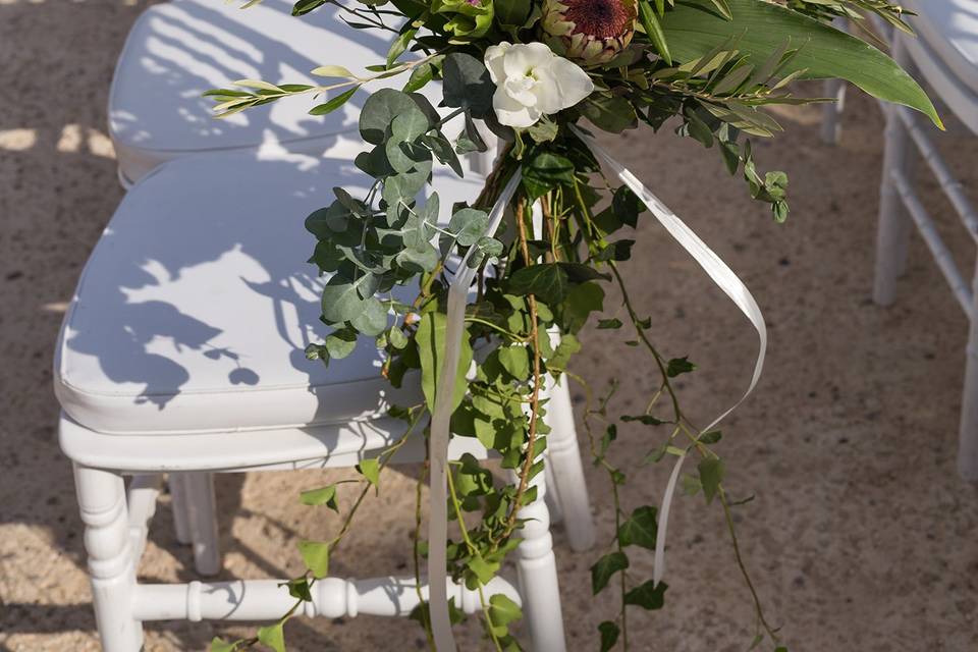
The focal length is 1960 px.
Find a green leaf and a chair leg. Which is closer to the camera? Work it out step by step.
Green leaf: at (435, 355), depth ≈ 152.1 cm
Chair leg: at (891, 203), depth ≈ 253.4 cm
Compare the depths: 152.1 < 253.4
Closer to the camera: green leaf
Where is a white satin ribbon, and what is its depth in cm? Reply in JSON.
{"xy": [721, 280], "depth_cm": 147.6}
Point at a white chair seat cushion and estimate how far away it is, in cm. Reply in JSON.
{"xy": [217, 306], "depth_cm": 169.2}
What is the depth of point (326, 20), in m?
2.08
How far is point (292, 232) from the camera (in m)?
1.77
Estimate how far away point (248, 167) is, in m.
1.86
